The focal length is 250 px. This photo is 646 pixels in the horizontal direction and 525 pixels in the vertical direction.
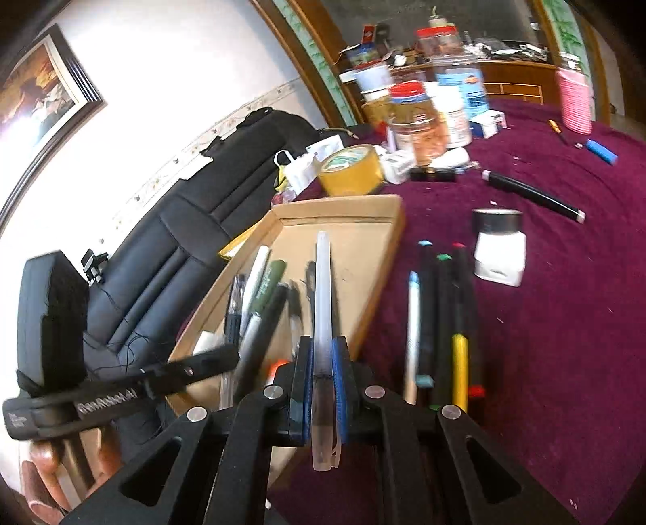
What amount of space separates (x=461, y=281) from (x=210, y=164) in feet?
4.009

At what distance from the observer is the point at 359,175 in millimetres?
348

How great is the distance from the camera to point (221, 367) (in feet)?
0.495

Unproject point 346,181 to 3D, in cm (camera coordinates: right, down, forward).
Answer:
(4.2, -14.6, 35.5)

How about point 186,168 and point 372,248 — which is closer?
point 372,248

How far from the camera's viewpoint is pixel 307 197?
0.426 m

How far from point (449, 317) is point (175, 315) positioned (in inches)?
43.02

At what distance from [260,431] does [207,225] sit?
1145 mm

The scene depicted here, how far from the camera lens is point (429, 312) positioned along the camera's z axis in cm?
19.0

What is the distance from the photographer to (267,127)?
46.93 inches

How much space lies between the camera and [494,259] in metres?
0.177

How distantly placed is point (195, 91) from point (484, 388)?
67.59 inches

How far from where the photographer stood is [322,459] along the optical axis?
3.51 inches

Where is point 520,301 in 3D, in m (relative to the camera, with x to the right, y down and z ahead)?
(0.175, 0.020, 0.162)

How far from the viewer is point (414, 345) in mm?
183

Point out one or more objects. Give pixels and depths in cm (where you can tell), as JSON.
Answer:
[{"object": "tape roll", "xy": [349, 172], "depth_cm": 34.5}, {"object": "frosted white pen", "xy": [323, 283], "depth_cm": 15.8}, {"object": "pink spool", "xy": [573, 101]}, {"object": "black pen", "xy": [533, 194]}, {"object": "black seat", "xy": [194, 226], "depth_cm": 101.7}]

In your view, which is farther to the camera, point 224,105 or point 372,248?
point 224,105

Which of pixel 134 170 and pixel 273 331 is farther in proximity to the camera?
pixel 134 170
